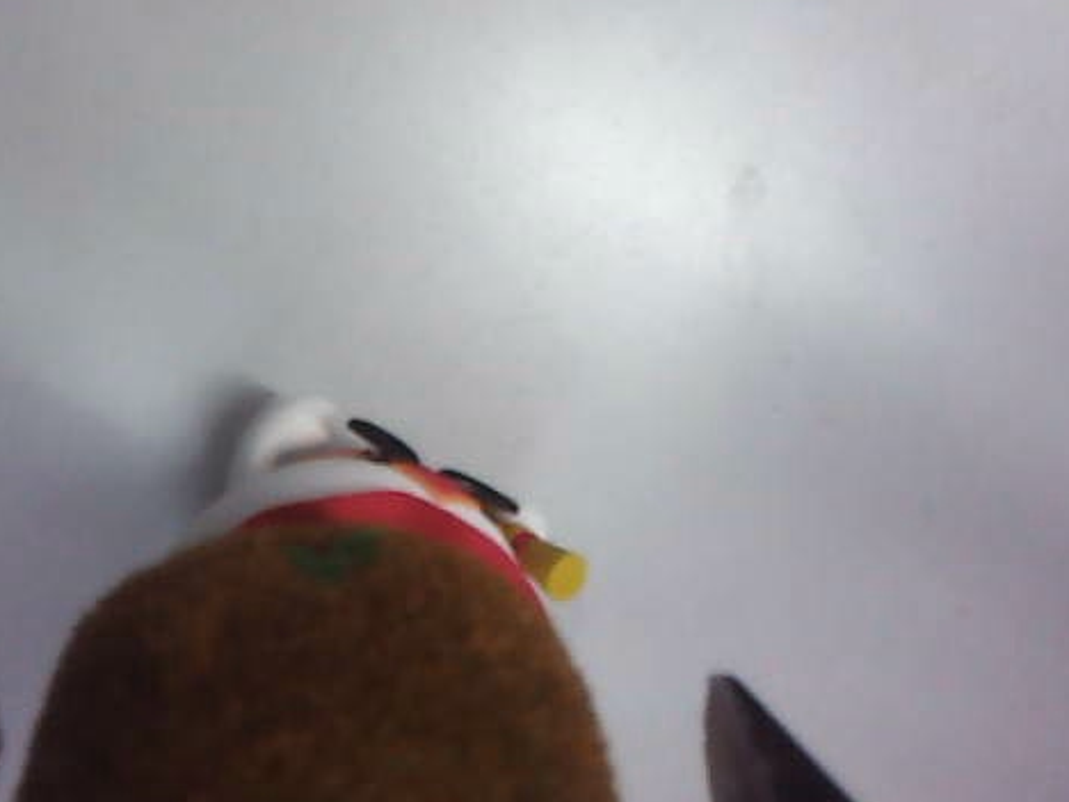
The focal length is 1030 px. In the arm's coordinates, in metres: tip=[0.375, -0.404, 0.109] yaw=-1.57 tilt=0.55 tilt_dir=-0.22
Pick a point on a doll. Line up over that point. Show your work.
Doll: at (382, 490)
Going straight down, the gripper lands at: (342, 690)
Gap right in the image ≈ 0.006 m
Gap up in the image ≈ 0.011 m
Image right, in the arm's axes = (cos(yaw), sin(yaw)) = (cos(-1.57), sin(-1.57)) = (0.001, -1.000)
Image up, in the arm's axes = (-sin(yaw), cos(yaw)) = (1.000, 0.001)
Move = gap right * image right + gap up * image up = 0.006 * (0.001, -1.000) + 0.011 * (1.000, 0.001) = (0.011, -0.006) m
Target = tip + move = (0.375, -0.404) + (0.011, -0.006) = (0.386, -0.410) m
Length of the move = sqrt(0.011^2 + (-0.006)^2) = 0.013 m
Lined up before moving (within 0.02 m)? 0.013 < 0.02, so yes
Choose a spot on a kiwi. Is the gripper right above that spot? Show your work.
Kiwi: at (323, 686)
Going straight down, the gripper lands at: (342, 690)
Gap right in the image ≈ -0.003 m
Gap up in the image ≈ 0.008 m
Image right, in the arm's axes = (cos(yaw), sin(yaw)) = (cos(-1.57), sin(-1.57)) = (0.001, -1.000)
Image up, in the arm's axes = (-sin(yaw), cos(yaw)) = (1.000, 0.001)
Move = gap right * image right + gap up * image up = -0.003 * (0.001, -1.000) + 0.008 * (1.000, 0.001) = (0.008, 0.003) m
Target = tip + move = (0.375, -0.404) + (0.008, 0.003) = (0.383, -0.401) m
Length of the move = sqrt(0.008^2 + 0.003^2) = 0.009 m
Lined up (within 0.02 m)? 0.009 < 0.02, so yes
